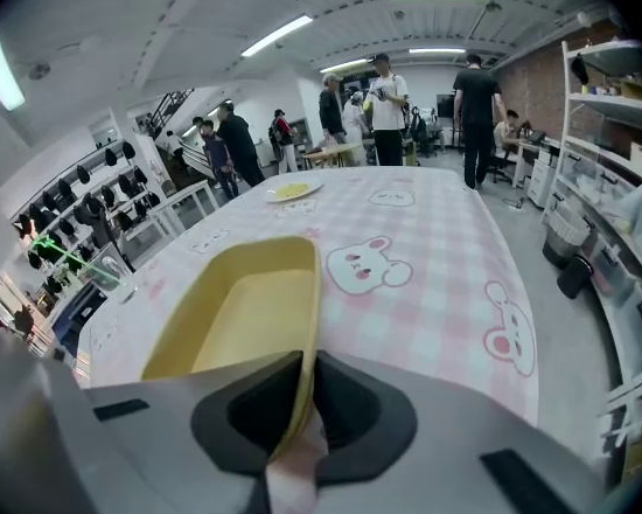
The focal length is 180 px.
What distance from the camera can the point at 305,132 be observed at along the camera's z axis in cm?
416.8

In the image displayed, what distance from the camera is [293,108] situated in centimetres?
374.7

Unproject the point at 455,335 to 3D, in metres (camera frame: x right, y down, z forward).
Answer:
(0.109, 0.062, 0.117)

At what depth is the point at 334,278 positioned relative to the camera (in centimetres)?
18.8

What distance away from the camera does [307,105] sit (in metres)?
3.71

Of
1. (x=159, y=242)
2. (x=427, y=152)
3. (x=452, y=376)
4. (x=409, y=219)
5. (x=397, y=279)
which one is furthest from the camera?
(x=427, y=152)

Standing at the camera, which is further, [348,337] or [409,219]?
[409,219]

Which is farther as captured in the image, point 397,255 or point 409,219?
point 409,219

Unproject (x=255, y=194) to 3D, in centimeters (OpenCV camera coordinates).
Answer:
(-20.8, -20.2, 52.4)

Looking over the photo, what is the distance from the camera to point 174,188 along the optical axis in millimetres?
3447

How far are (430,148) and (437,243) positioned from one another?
228.89 inches

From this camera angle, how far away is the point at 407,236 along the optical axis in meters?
0.22

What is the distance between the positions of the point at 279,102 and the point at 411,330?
18.220 feet

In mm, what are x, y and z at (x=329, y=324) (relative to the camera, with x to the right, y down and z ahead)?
(8, 58, 148)

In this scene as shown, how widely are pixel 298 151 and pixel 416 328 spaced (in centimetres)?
522.0

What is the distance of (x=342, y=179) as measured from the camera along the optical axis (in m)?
0.46

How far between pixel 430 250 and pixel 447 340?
11.1 centimetres

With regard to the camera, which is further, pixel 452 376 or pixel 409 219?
pixel 409 219

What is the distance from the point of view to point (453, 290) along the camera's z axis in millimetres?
148

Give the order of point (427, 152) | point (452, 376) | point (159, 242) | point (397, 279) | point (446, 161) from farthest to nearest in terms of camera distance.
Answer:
point (427, 152)
point (446, 161)
point (159, 242)
point (397, 279)
point (452, 376)

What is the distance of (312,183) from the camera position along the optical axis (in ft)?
1.46

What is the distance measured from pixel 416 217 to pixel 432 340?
7.48 inches

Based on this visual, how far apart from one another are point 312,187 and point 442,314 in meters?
0.39
